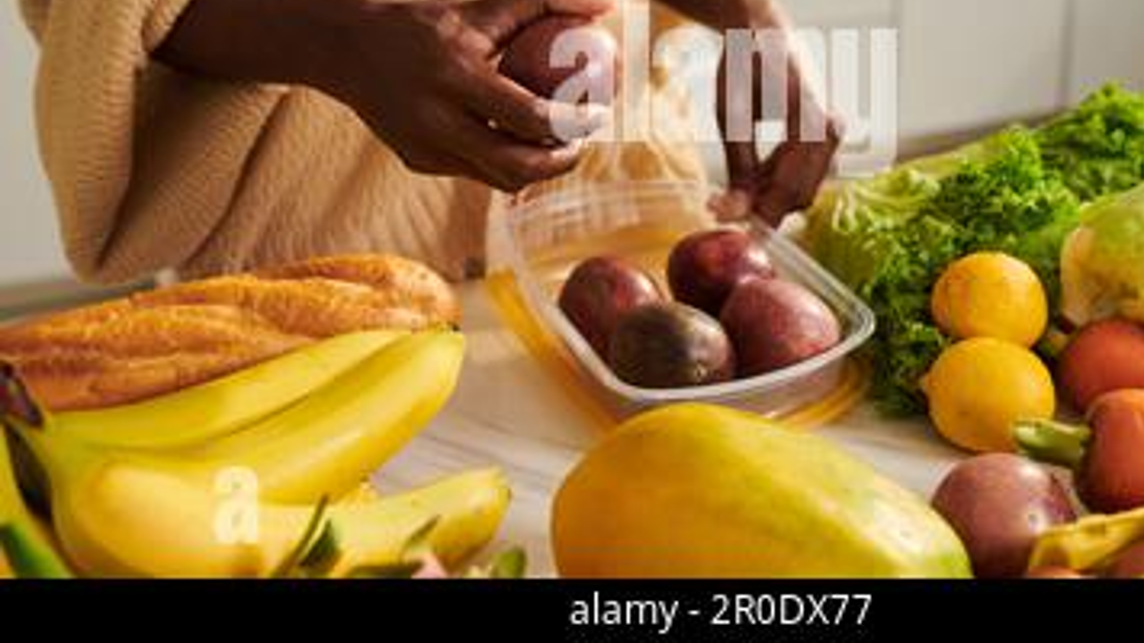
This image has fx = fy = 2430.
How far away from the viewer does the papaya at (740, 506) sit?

0.939 m

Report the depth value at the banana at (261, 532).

0.935 m

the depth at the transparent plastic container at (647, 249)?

1.278 m

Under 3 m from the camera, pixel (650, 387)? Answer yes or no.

yes

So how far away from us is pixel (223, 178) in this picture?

1.276 m

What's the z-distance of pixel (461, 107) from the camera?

1.103 m

